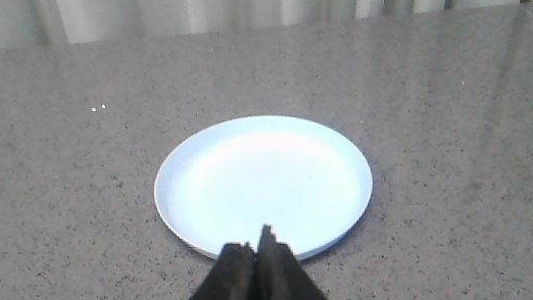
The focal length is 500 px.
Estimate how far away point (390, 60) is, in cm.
60.9
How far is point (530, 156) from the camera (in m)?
0.453
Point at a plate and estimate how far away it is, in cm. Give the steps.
Location: (285, 172)
Endpoints: (154, 186), (372, 188)
Size in the image = √((372 − 154)² + (188 − 186)²) = 218 px
Physical size ≈ 18.2 cm
Distance = focal length × physical size ÷ size in the image = 500 × 18.2 ÷ 218 = 41.7 cm
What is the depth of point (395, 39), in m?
0.654
